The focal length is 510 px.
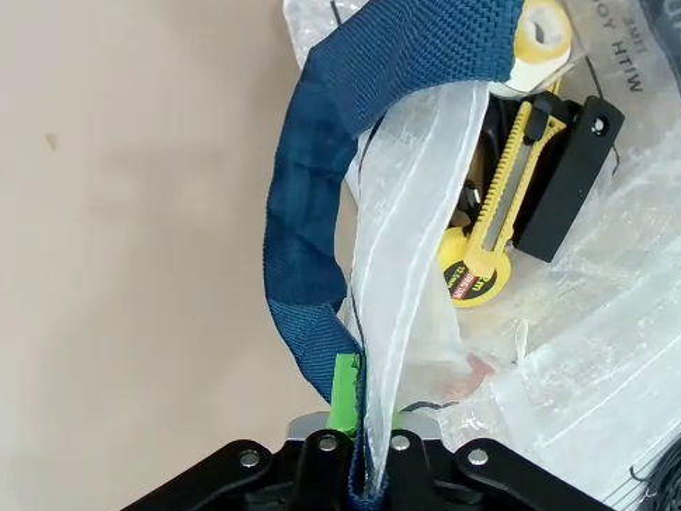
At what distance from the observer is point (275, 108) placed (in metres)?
0.366

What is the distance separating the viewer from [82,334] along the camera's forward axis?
1.212 ft

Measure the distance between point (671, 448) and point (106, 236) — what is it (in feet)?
2.417

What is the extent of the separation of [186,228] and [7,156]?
0.160 metres

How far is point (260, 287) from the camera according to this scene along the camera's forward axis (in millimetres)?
388

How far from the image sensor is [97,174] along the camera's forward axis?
0.352 metres

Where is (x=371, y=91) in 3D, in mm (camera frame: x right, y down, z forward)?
(7, -39, 117)

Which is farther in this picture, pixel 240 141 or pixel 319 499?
pixel 240 141

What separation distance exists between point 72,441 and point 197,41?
0.344 meters

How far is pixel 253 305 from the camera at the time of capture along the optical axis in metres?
0.390

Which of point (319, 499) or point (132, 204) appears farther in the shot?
point (132, 204)

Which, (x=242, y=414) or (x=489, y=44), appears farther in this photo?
(x=242, y=414)

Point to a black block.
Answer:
[565,176]

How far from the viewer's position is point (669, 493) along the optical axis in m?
0.565

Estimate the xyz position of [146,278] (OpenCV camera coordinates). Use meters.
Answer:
(-0.149, 0.018, 0.372)

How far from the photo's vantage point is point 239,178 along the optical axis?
0.371 metres

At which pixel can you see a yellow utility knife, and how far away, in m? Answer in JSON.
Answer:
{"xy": [496, 225], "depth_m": 0.248}

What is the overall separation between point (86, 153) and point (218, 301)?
0.153m

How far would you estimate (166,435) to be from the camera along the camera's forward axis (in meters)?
0.395
